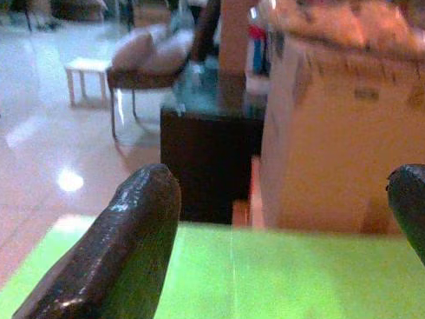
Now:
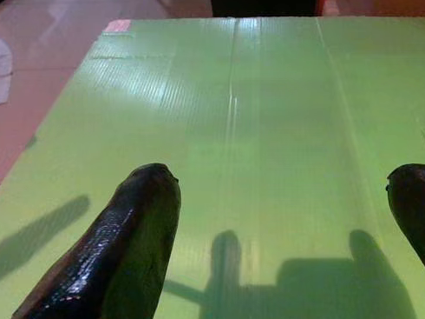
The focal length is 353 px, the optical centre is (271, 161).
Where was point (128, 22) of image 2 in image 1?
[80, 218]
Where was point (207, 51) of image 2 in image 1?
hidden
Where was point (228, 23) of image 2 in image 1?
hidden
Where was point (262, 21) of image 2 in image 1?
[189, 228]
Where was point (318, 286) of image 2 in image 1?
out of view
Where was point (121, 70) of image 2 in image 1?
hidden
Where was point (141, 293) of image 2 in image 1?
on the gripper
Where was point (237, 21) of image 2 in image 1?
hidden
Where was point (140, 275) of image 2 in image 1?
on the gripper
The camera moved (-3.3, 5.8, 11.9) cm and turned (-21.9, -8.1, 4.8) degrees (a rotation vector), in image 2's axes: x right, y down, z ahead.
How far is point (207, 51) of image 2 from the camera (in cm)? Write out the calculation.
Same point in image 1: hidden, so can't triangulate
Depth by eye ≈ 33.0 cm
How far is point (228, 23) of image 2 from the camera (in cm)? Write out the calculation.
Same point in image 1: hidden, so can't triangulate
Depth by eye ≈ 36.7 cm
